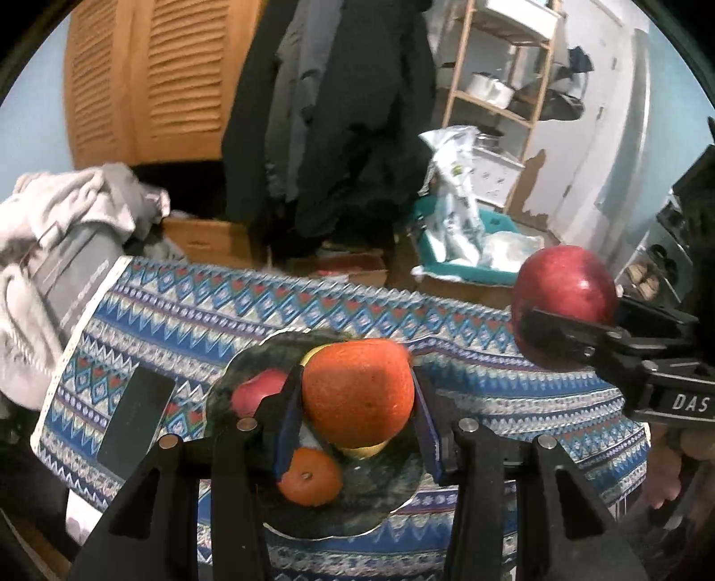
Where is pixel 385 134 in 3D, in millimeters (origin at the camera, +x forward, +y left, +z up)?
(530, -67, 373)

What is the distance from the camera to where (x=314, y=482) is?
20.9cm

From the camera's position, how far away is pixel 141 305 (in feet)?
1.076

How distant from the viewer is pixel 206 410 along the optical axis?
0.241 m

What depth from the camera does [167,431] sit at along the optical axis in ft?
0.814

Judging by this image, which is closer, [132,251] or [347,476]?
[347,476]

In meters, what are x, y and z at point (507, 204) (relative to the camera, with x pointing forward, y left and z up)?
(0.763, -0.500, 0.320)

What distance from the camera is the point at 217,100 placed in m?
0.455

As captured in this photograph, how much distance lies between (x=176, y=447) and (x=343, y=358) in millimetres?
66

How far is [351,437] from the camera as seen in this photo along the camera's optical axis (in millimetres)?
91

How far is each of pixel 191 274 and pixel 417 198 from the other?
54.4 centimetres

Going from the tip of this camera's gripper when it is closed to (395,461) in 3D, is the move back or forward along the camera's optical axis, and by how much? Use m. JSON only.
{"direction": "forward", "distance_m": 0.142}

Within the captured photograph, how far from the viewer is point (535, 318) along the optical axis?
106 mm

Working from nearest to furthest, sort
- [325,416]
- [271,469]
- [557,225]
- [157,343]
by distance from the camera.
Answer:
[271,469] < [325,416] < [157,343] < [557,225]

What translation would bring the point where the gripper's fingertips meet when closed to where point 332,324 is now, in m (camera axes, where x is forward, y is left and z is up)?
(0.259, 0.033, 0.002)

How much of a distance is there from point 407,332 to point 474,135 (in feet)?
1.797

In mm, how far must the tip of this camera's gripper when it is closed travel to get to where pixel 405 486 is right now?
217

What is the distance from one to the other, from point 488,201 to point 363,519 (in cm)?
87.9

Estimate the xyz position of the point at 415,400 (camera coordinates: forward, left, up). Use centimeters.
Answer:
(9.8, -2.3, -3.7)

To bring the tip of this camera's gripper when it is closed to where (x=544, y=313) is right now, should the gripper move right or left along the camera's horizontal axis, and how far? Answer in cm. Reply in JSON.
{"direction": "right", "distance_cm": 8.5}

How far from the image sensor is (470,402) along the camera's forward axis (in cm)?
32.5

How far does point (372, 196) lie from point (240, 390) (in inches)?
21.08

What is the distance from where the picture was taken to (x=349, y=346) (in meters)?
0.102

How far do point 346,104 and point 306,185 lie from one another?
0.608ft

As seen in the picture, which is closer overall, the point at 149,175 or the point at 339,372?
the point at 339,372

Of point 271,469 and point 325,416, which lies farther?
point 325,416

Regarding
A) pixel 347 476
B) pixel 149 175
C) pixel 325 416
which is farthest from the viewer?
pixel 149 175
